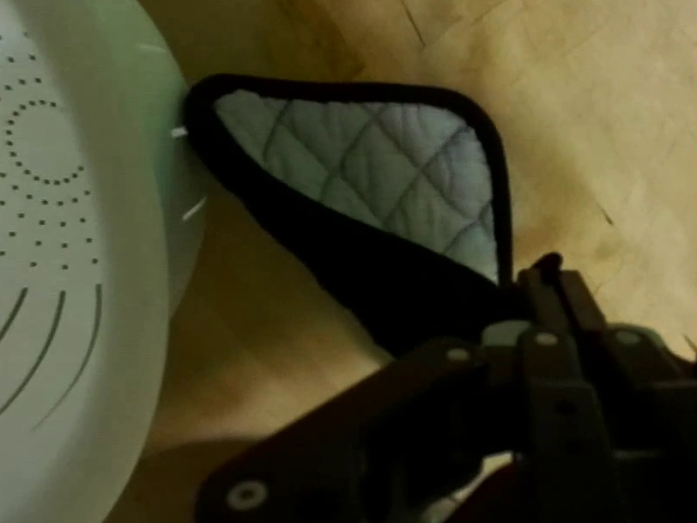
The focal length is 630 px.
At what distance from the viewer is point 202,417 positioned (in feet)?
1.17

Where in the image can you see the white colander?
(166, 134)

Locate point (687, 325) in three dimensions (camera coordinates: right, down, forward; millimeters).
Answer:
(161, 31, 283)

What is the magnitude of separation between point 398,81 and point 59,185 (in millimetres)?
155

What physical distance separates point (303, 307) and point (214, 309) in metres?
0.05

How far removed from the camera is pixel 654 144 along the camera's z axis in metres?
0.26

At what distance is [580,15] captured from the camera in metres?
0.25

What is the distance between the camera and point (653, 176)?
265 mm

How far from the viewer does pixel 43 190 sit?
296 mm

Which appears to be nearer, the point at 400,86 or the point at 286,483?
the point at 286,483

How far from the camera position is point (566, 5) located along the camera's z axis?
0.25 metres

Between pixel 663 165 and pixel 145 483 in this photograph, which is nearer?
pixel 663 165

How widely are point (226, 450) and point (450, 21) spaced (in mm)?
253

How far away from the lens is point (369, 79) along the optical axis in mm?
278

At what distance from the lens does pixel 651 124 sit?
0.26 m

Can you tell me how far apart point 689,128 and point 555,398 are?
0.21 m

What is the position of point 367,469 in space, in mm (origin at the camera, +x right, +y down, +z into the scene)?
(3, 32, 97)

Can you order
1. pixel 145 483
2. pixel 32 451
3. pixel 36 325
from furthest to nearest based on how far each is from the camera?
pixel 145 483
pixel 36 325
pixel 32 451
